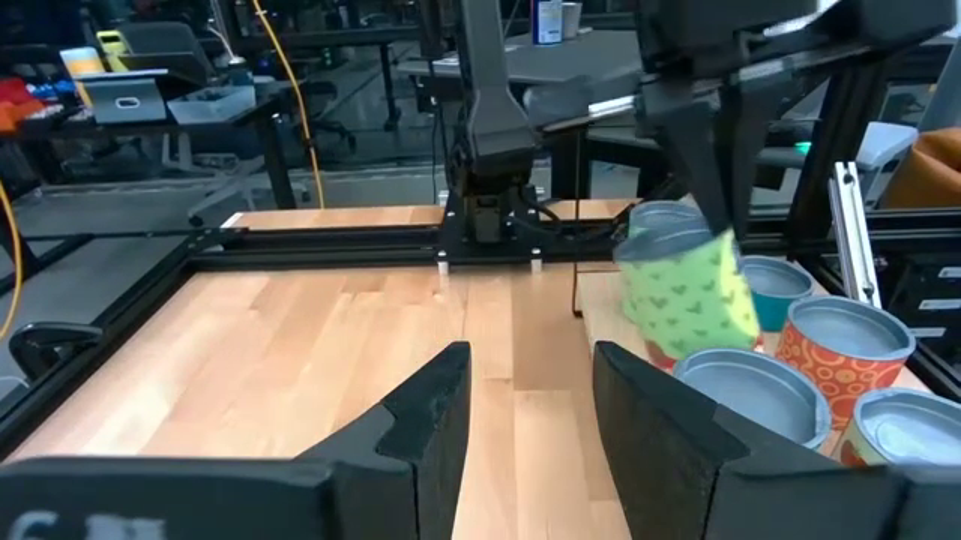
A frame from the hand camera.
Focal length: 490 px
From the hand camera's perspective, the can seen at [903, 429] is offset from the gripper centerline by 0.092 m down.
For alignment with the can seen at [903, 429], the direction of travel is right.
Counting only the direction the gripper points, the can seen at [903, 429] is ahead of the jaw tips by 0.094 m.
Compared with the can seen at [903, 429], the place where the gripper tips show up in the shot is higher.
